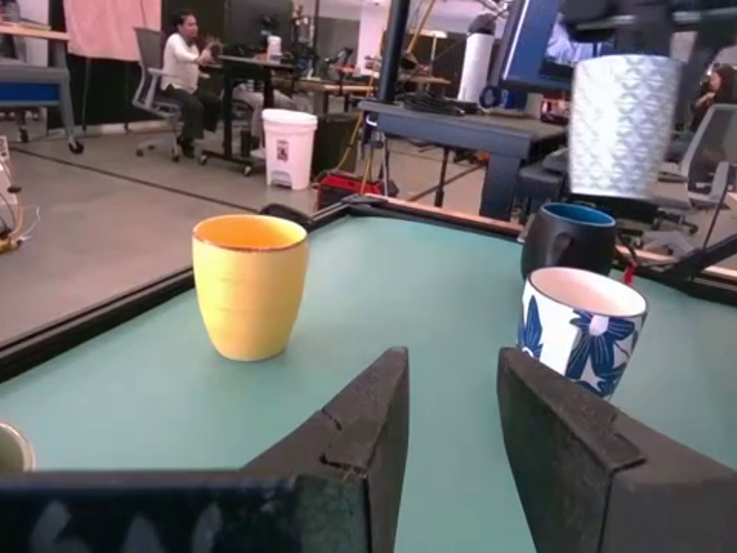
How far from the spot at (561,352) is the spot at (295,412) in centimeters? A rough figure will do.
around 19 cm
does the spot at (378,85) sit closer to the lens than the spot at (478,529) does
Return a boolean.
false
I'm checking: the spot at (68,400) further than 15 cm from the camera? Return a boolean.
true
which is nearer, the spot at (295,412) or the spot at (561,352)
the spot at (561,352)
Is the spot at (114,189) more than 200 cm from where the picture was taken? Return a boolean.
true
